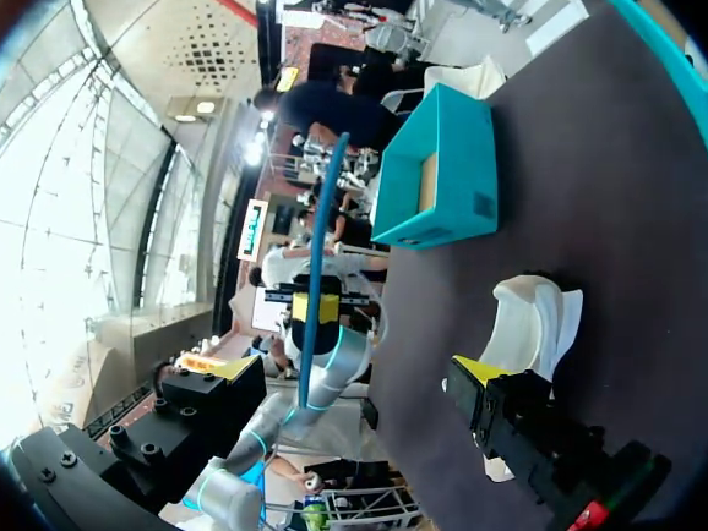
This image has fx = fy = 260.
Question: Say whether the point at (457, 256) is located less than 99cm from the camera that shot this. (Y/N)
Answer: Y.

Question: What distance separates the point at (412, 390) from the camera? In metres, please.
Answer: 0.617m.

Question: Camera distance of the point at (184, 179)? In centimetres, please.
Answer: I'd estimate 503.5cm.

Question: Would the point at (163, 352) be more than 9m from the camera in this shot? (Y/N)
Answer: N.

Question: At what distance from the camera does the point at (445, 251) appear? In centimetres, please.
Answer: I'd say 59.3cm.

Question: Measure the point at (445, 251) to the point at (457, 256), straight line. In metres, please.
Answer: Around 0.057m.

